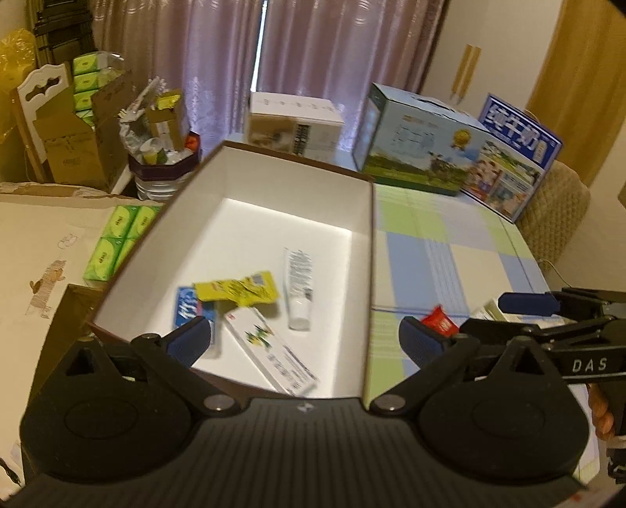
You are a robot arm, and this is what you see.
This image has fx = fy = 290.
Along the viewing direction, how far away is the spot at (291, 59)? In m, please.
1.201 m
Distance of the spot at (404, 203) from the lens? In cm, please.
59.0 cm
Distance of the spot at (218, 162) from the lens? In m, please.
0.416 m
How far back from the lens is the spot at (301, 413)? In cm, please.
5.6 cm
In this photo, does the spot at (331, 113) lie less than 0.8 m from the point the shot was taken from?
Yes
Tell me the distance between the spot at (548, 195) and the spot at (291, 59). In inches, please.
48.7 in
